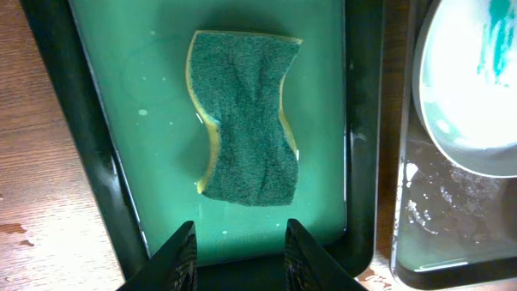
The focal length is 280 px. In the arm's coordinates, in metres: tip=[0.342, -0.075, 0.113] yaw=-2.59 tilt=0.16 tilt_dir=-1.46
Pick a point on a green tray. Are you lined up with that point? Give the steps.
Green tray: pixel (350, 245)
Spot straight below the gripper: (232, 143)
Gap right in the image ≈ 0.100 m
Gap up in the image ≈ -0.097 m
Image right, in the arm's axes = (cos(yaw), sin(yaw)) = (cos(-2.59), sin(-2.59)) = (-0.852, -0.524)
Image up, in the arm's axes = (-sin(yaw), cos(yaw)) = (0.524, -0.852)
Move = gap right * image right + gap up * image up = 0.100 * (-0.852, -0.524) + (-0.097) * (0.524, -0.852) = (-0.136, 0.030) m
Target = tip + move = (0.342, -0.075) + (-0.136, 0.030) = (0.206, -0.045) m
Distance to move = sqrt((-0.136)^2 + 0.030^2) = 0.139 m
Lined up (within 0.02 m)? 0.139 >= 0.02, so no
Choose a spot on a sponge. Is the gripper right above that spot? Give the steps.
Sponge: pixel (239, 62)
Spot straight below the gripper: (232, 143)
Gap right in the image ≈ 0.005 m
Gap up in the image ≈ 0.053 m
Image right, in the arm's axes = (cos(yaw), sin(yaw)) = (cos(-2.59), sin(-2.59)) = (-0.852, -0.524)
Image up, in the arm's axes = (-sin(yaw), cos(yaw)) = (0.524, -0.852)
Move = gap right * image right + gap up * image up = 0.005 * (-0.852, -0.524) + 0.053 * (0.524, -0.852) = (0.024, -0.048) m
Target = tip + move = (0.342, -0.075) + (0.024, -0.048) = (0.366, -0.123) m
Distance to move = sqrt(0.024^2 + (-0.048)^2) = 0.054 m
Lined up (within 0.02 m)? 0.054 >= 0.02, so no
